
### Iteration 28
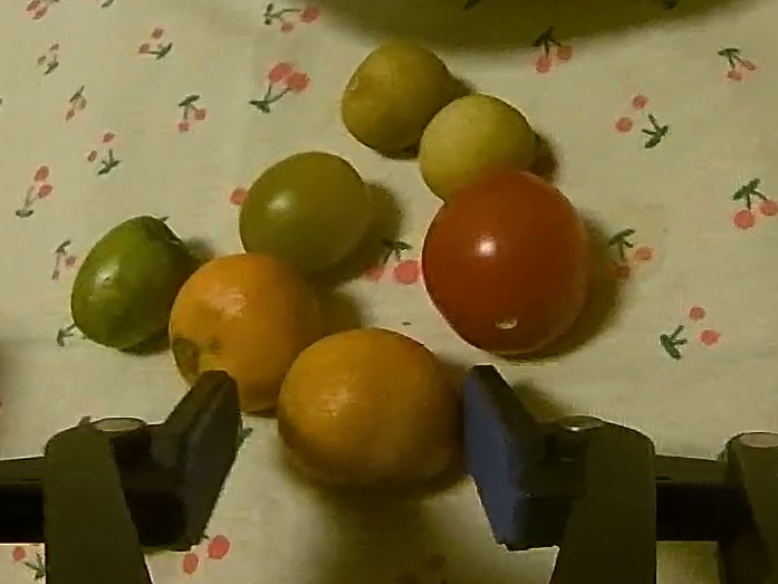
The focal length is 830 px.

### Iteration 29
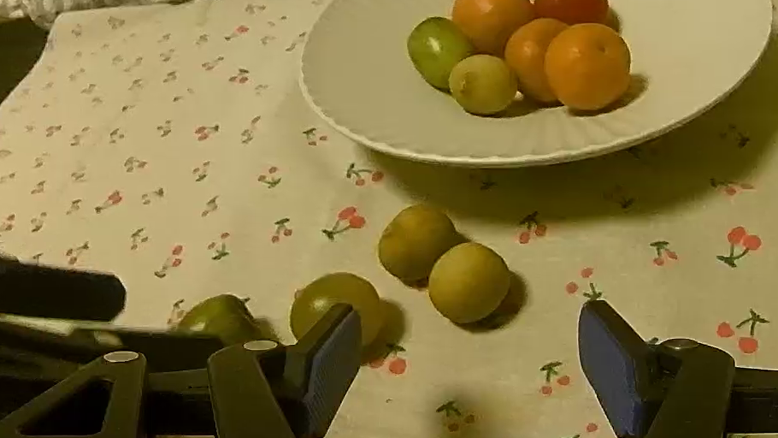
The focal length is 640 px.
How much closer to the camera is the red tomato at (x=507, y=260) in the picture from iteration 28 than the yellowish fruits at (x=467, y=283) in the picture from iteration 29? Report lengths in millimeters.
42 mm
